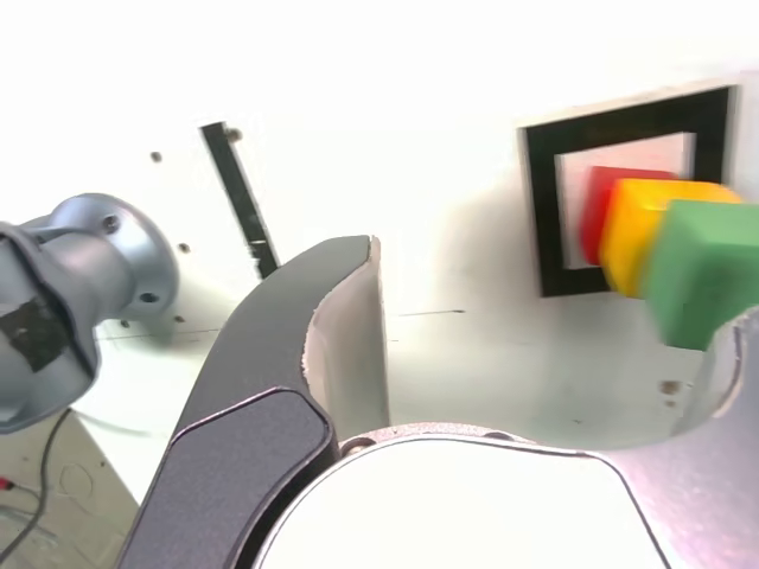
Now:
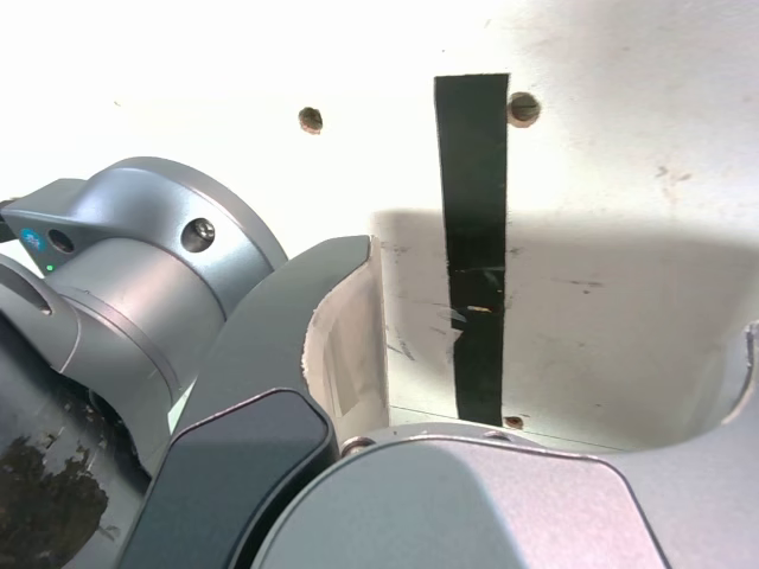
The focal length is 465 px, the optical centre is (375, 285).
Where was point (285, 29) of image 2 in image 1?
[135, 118]
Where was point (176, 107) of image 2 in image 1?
[95, 163]
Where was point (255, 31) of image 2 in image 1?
[124, 121]
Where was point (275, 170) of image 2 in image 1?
[146, 186]
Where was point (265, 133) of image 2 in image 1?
[138, 168]
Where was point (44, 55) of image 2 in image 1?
[31, 149]
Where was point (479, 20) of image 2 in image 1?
[206, 102]
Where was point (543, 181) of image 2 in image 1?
[256, 165]
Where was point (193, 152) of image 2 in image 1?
[107, 185]
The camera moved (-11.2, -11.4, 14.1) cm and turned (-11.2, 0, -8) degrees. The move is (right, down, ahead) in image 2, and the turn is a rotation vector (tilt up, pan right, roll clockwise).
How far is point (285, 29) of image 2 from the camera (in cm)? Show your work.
Match in image 1: (135, 118)
Lens distortion: small
With the camera's turn undone = (135, 118) rotated by (11.2, 0, 8) degrees = (145, -31)
Disparity in x = 145 - 285 = -140 px
Pixels from centre = 145 - 375 = -230 px
Depth = (focal length * move right - pixels from centre * move ahead) / disparity = (465 * (-11.2) - (-230) * 14.1) / (-140) = (-5208 - (-3243)) / (-140) = -1965 / (-140) = 14.0 cm
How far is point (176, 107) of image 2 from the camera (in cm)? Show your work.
Match in image 1: (95, 163)
Lens distortion: small
With the camera's turn undone = (95, 163) rotated by (11.2, 0, 8) degrees = (99, 17)
Disparity in y = 17 - 107 = -90 px
Pixels from centre = 17 - 285 = -268 px
Depth = (focal length * move down - pixels from centre * move ahead) / disparity = (465 * (-11.4) - (-268) * 14.1) / (-90) = (-5301 - (-3778.8)) / (-90) = -1522.2 / (-90) = 16.9 cm
